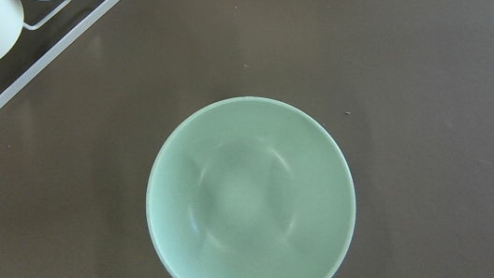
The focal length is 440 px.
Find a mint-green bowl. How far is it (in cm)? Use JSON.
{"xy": [250, 199], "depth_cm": 33.4}
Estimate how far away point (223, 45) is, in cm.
36.4
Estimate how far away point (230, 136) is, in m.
0.328
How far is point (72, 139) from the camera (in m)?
0.341
